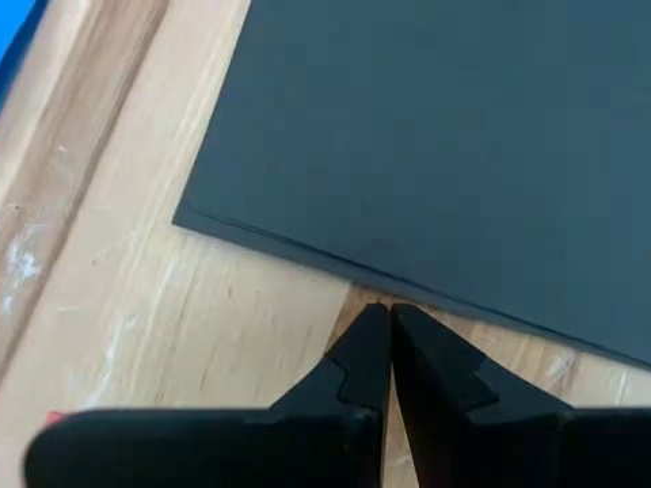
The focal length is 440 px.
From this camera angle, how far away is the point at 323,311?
0.325 feet

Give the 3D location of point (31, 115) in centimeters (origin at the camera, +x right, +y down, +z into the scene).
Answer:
(-6.7, -2.9, 10.5)

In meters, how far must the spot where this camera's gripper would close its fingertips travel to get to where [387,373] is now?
0.04

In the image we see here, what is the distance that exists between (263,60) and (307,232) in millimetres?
41

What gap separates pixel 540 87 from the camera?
10.0cm

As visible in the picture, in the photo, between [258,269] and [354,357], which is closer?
[354,357]

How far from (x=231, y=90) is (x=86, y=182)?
39 millimetres

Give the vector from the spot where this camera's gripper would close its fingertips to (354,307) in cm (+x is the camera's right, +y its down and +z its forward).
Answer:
(-1.0, -0.6, -1.0)

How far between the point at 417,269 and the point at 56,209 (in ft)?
0.27

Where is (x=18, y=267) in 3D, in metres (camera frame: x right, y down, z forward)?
(-0.069, 0.005, 0.103)

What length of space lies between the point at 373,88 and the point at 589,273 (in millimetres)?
66

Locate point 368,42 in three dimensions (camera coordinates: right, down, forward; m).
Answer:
(0.010, -0.047, 0.102)

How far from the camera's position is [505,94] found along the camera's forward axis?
0.330ft

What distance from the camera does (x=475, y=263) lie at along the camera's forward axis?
99 mm

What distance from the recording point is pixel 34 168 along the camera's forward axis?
0.341ft

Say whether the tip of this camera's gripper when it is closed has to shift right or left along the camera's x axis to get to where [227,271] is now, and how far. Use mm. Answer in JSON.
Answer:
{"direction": "left", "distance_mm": 39}

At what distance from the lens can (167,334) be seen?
101 mm

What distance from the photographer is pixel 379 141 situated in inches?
3.97

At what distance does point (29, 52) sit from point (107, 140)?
0.03 metres

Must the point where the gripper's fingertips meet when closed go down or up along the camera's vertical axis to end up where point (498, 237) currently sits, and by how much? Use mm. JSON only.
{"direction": "up", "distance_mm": 21}

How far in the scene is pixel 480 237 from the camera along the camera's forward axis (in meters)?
0.10

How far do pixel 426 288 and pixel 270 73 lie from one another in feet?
0.20

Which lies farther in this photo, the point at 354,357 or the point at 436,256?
the point at 436,256

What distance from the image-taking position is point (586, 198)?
98mm

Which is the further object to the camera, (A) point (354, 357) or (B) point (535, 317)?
(B) point (535, 317)
